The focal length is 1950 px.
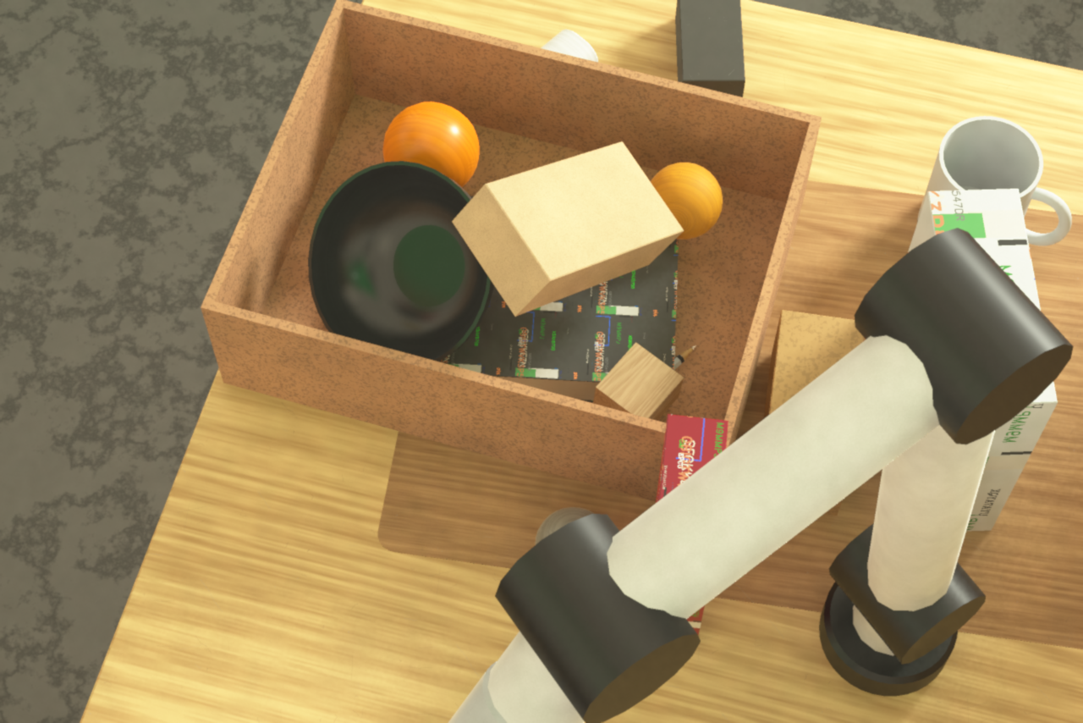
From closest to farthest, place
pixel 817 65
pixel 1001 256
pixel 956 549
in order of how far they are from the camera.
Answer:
pixel 956 549 < pixel 1001 256 < pixel 817 65

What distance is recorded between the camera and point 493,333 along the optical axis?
1.52 metres

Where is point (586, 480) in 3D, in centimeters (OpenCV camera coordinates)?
(3.5, 9.1, 150.1)

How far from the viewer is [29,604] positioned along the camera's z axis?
91.44 inches

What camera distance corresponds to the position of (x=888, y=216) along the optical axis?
1.62 meters

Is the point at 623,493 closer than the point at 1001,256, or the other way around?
the point at 1001,256

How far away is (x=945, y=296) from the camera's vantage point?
0.95 meters

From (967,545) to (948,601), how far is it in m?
0.17

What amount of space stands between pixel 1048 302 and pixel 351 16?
2.000 feet

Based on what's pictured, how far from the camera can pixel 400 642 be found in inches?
56.83

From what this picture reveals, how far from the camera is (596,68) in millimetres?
1543

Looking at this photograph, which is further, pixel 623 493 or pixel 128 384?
pixel 128 384

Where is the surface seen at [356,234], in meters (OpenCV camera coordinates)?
(-0.144, -0.099, 1.525)

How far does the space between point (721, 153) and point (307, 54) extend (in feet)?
4.06

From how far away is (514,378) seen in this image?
1509 mm

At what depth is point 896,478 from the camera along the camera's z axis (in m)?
1.13

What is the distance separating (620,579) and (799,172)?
59.2 cm

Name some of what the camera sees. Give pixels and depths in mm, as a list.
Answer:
- box [711, 45]: 1646 mm
